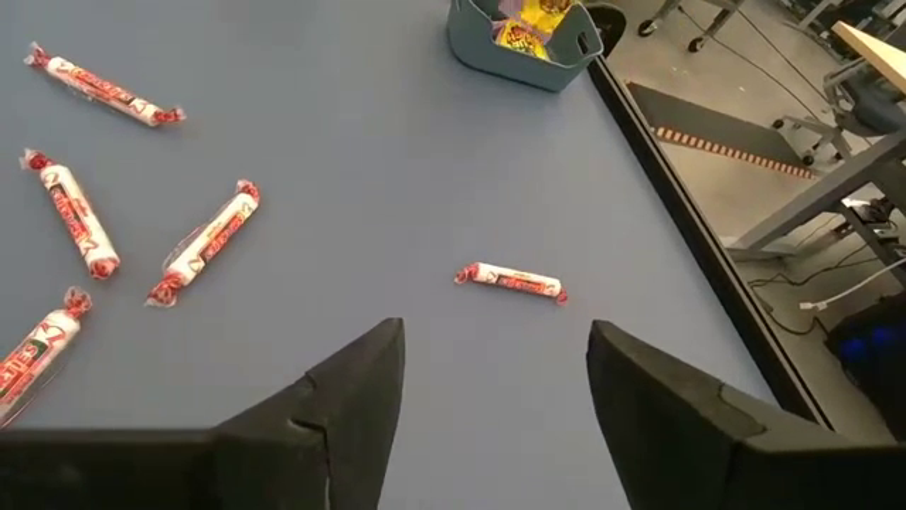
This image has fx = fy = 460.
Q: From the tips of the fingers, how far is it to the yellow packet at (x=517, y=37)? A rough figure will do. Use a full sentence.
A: The yellow packet at (x=517, y=37) lies roughly 44 cm from the fingertips.
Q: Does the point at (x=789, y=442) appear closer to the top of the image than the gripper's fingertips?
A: No.
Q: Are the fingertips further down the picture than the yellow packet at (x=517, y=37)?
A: Yes.
